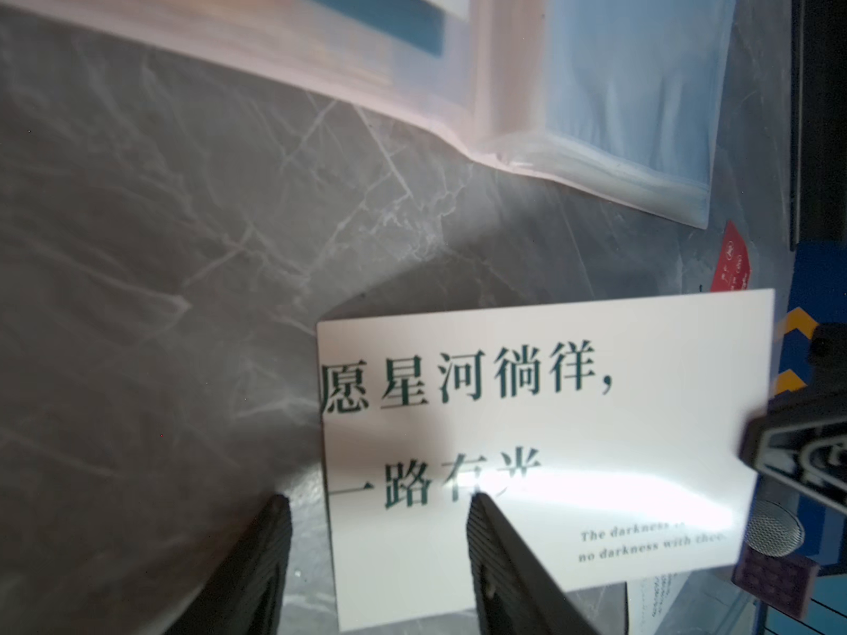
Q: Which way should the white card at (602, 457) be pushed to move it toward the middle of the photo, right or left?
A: left
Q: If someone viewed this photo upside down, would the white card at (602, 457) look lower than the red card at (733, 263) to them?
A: no
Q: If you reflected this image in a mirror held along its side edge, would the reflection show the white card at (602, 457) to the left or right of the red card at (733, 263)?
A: right
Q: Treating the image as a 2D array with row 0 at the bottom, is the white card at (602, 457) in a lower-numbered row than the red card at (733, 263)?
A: yes
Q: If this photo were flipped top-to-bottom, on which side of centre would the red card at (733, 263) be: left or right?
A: right
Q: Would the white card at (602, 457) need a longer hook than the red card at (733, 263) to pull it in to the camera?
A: no
